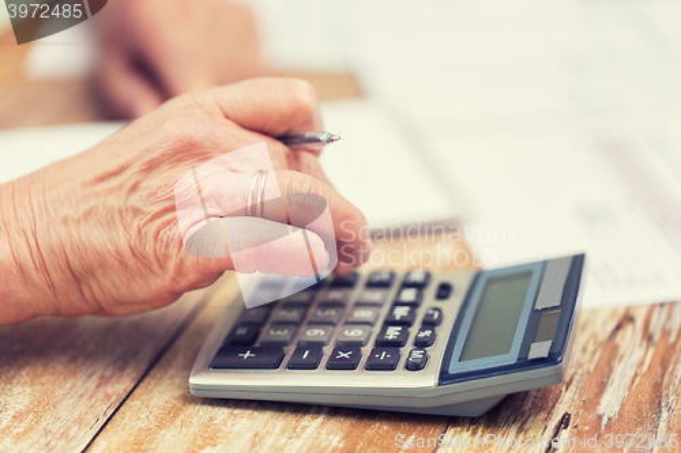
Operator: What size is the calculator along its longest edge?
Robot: Around 5.4 inches
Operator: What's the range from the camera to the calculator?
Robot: Around 12.9 inches
